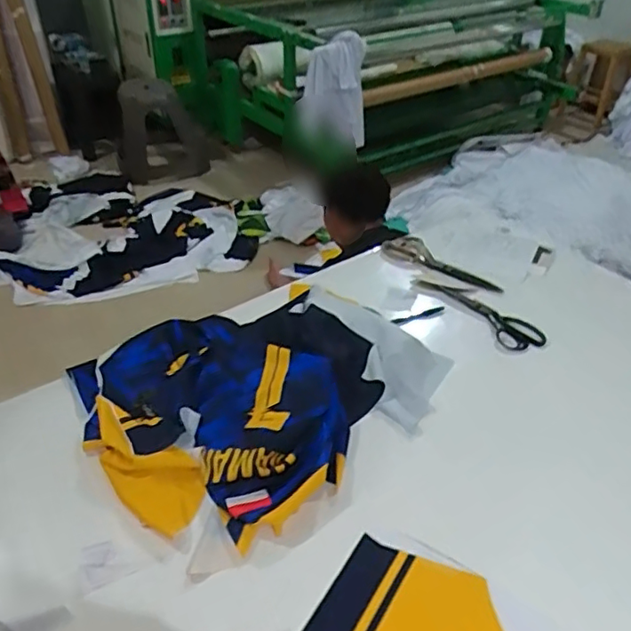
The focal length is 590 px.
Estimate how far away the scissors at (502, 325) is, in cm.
102.0
